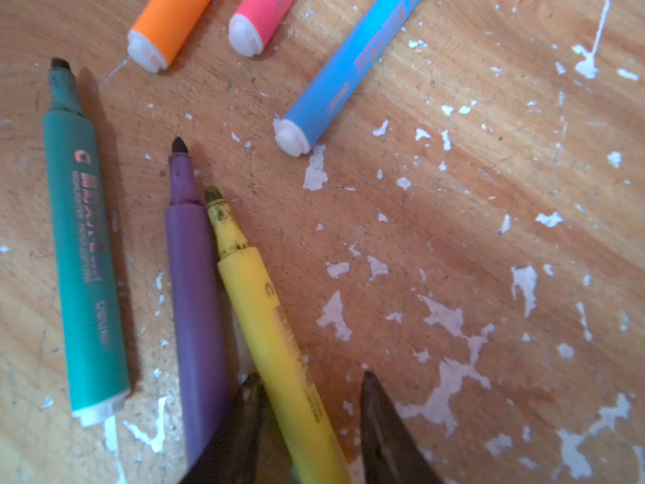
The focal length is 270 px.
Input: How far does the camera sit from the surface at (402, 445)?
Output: Roughly 6.5 centimeters
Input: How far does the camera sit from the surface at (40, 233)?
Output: Roughly 9.5 centimeters
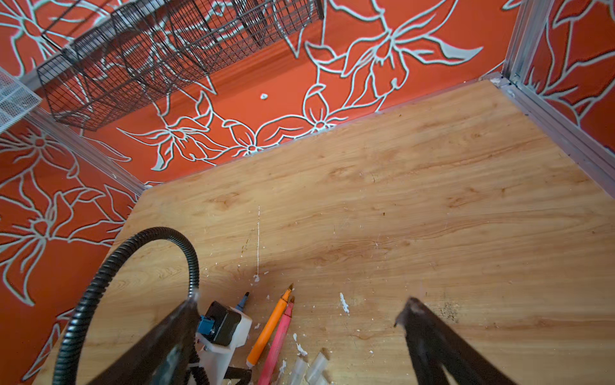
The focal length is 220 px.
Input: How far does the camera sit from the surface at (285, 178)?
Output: Roughly 55.6 centimeters
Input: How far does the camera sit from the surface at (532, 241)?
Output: Roughly 29.2 centimeters
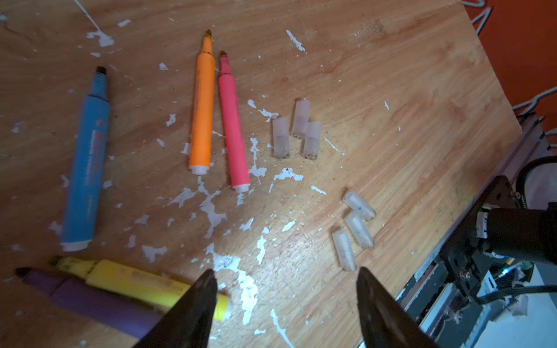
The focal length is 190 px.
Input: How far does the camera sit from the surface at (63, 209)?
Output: Roughly 13.7 centimeters
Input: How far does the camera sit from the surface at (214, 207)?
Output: Roughly 17.0 centimeters
